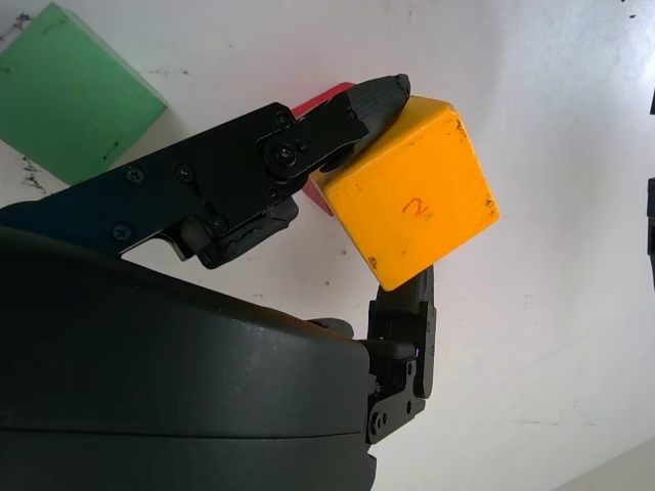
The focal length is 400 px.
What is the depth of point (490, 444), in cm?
48.3
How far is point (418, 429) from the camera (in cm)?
40.9
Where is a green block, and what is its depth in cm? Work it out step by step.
Position in the image: (67, 91)
Endpoints: (18, 151), (111, 51)
Apparent span = √((111 - 18)² + (151 - 51)²) = 137 px
Physical span ≈ 4.8 cm
Distance from the camera = focal length · physical span / apparent span = 400 · 4.8 / 137 = 14.0 cm
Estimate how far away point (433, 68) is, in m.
0.24
